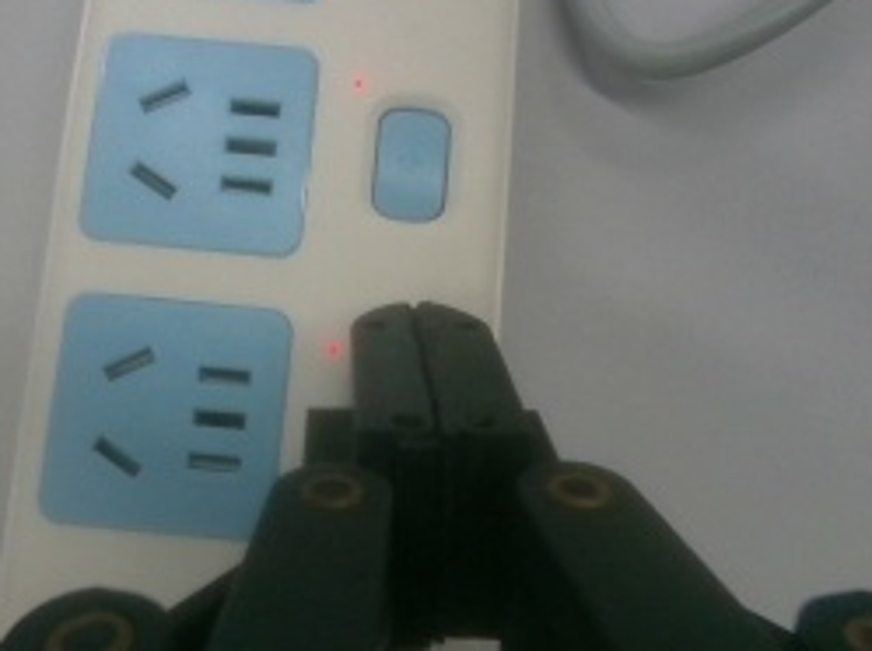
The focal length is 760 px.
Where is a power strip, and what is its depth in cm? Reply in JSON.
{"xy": [288, 159], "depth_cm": 11.9}
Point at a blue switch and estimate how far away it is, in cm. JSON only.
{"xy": [411, 180], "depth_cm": 11.9}
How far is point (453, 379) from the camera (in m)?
0.08
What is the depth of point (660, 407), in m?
0.14
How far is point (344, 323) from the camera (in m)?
0.12
